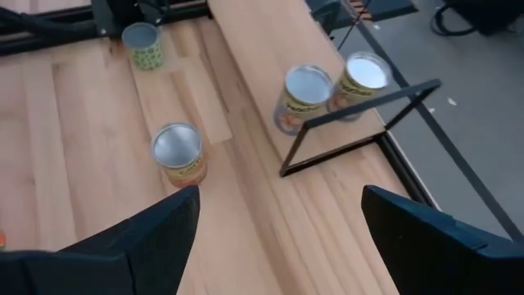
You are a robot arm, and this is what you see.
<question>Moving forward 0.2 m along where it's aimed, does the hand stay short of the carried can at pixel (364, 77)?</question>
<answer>yes</answer>
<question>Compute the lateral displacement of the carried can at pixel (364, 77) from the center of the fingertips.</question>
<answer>right: 5.6 in</answer>
